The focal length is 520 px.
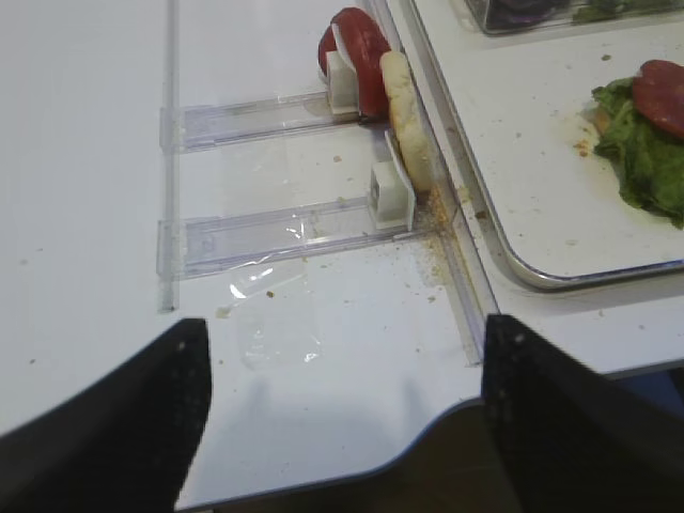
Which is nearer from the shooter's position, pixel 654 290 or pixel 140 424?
pixel 140 424

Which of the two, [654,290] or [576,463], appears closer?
[576,463]

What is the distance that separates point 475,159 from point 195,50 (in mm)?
245

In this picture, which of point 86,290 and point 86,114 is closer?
point 86,290

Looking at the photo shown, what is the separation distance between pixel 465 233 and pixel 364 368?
0.11m

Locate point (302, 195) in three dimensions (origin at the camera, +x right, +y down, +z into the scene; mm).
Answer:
(-27, -24, 346)

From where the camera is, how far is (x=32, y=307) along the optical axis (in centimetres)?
30.7

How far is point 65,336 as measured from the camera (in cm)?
29.6

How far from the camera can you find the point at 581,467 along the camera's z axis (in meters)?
0.08

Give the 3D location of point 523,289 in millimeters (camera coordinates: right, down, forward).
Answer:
(104, 33, 303)

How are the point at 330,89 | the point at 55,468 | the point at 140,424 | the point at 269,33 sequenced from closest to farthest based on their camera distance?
1. the point at 55,468
2. the point at 140,424
3. the point at 330,89
4. the point at 269,33

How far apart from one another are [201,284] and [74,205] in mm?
111

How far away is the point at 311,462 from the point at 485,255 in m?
0.15

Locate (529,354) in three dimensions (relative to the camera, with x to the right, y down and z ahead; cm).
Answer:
(3.4, 2.2, 9.6)

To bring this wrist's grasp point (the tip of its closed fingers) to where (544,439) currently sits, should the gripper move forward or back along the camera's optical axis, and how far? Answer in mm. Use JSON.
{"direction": "back", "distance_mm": 32}

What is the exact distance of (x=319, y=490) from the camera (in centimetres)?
25.5

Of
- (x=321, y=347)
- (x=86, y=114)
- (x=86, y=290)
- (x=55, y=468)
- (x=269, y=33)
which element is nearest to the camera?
(x=55, y=468)

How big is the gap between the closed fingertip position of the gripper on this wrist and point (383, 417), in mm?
162

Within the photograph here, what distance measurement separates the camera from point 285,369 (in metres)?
0.28

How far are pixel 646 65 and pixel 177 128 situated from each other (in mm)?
327

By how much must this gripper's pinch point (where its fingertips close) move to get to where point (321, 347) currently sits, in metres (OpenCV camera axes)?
(-0.013, 0.036, 0.167)

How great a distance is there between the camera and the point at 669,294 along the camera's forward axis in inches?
11.77

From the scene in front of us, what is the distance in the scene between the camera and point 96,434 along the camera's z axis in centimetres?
7.1

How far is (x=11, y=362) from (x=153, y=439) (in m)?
0.25

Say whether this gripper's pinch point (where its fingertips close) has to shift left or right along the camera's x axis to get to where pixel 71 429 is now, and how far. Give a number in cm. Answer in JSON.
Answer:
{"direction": "left", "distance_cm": 3.9}

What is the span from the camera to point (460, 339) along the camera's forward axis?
0.947 ft

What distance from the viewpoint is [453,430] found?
0.984 ft
